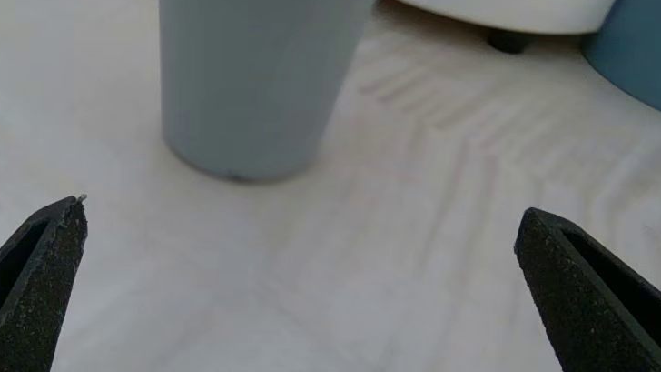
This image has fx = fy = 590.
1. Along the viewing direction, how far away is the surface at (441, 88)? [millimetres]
Its depth is about 319 millimetres.
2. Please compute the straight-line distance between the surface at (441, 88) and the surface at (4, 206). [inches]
Just about 8.6 inches.
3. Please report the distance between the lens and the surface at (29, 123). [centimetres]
About 22.2 centimetres.
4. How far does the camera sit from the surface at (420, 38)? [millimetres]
The depth is 366 millimetres.
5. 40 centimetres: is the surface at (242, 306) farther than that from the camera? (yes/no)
no
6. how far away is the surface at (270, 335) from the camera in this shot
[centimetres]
I'd say 16.9 centimetres.
